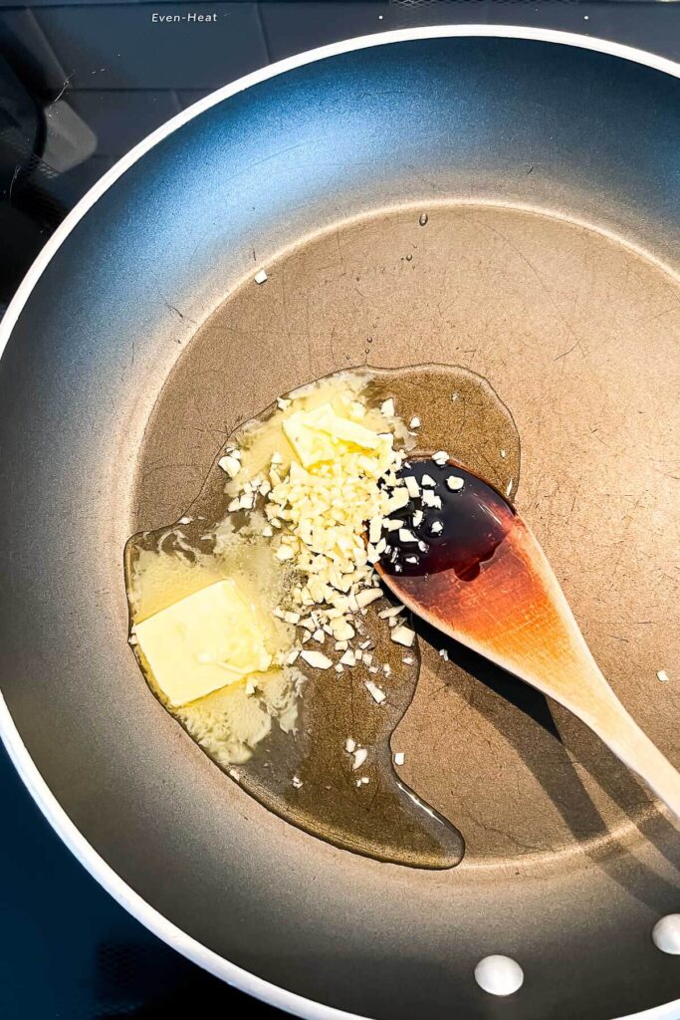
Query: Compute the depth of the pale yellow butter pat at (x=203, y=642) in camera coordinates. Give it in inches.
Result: 9.1
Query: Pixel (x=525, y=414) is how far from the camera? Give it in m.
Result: 0.248
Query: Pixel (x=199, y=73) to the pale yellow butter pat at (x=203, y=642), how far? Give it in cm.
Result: 18.7
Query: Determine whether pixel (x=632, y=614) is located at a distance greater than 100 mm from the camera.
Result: Yes.
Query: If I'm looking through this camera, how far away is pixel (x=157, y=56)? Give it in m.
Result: 0.270
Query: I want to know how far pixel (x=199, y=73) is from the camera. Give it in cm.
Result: 27.0
